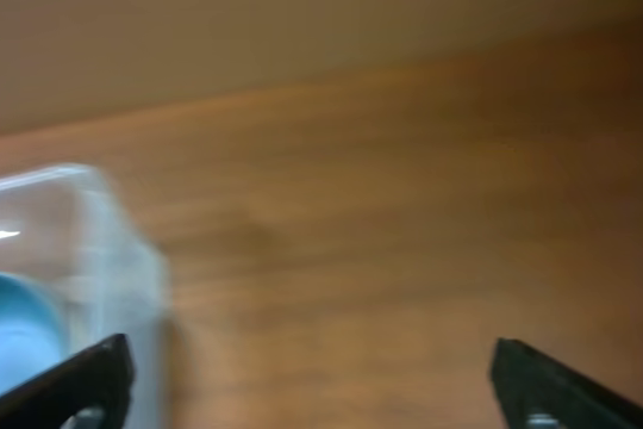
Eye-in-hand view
The side of the gripper that the container near <37, 228> is on is the left.
With respect to the gripper tips, the lateral displacement of the blue bowl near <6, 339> is 11 inches left.
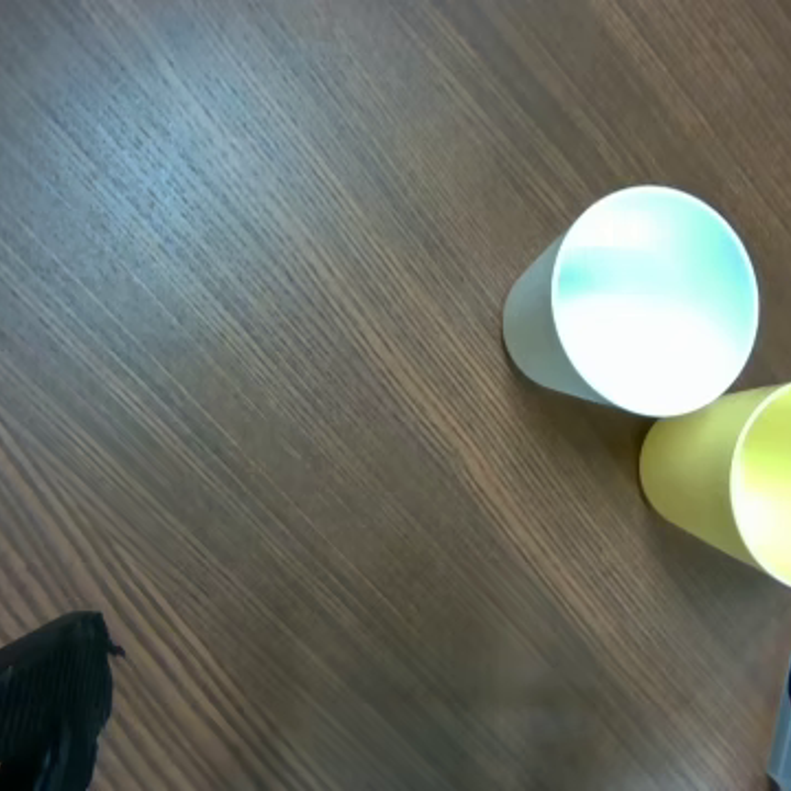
The side of the gripper that the yellow cup is on is the right.
